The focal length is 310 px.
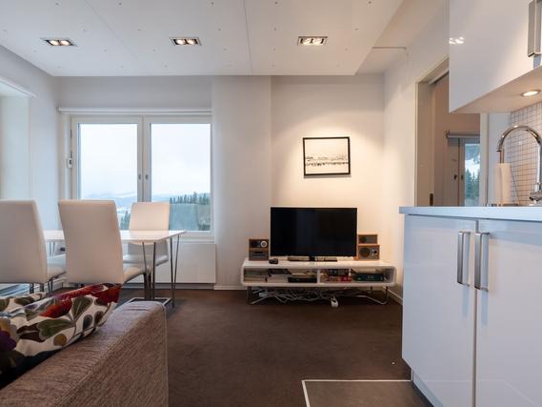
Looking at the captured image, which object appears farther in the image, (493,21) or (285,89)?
(285,89)

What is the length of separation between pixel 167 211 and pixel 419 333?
2626 mm

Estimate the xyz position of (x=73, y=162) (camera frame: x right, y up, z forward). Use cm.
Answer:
(-257, 53, 390)

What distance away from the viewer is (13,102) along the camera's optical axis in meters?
3.30

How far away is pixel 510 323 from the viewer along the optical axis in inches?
38.2

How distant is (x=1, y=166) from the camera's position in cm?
326

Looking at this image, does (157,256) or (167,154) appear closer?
(157,256)

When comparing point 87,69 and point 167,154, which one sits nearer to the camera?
point 87,69

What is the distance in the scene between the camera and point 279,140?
374cm

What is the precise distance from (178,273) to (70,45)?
8.46 feet

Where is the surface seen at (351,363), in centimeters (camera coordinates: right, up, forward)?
(51, -102, 197)

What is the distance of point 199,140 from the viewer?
396 centimetres

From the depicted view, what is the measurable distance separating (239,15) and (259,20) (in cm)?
16

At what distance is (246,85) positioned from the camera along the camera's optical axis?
3.58m

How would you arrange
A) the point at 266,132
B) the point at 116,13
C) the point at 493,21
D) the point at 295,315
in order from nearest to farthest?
the point at 493,21, the point at 116,13, the point at 295,315, the point at 266,132

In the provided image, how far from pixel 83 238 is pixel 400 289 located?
300cm

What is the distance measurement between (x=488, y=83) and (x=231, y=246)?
2818 millimetres

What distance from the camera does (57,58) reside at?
9.84 ft

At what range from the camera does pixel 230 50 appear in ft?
9.38

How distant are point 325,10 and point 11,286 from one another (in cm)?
400

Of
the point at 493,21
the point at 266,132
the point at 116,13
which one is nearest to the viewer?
the point at 493,21

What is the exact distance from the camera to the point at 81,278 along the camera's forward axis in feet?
7.20

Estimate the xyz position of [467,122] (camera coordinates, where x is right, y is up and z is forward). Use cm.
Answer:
(253, 104, 405)
